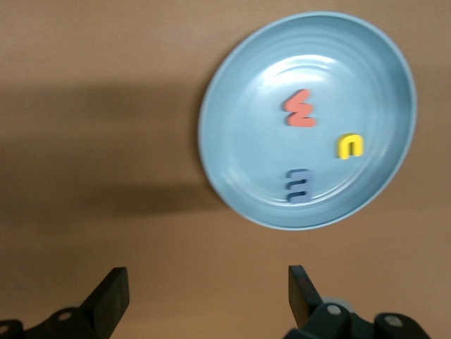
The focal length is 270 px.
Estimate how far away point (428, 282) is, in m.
0.358
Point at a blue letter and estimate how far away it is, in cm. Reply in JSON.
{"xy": [299, 185], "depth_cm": 28.0}
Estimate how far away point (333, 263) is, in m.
0.331
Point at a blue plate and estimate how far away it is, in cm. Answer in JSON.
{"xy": [246, 141], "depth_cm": 26.3}
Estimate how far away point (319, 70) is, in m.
0.246
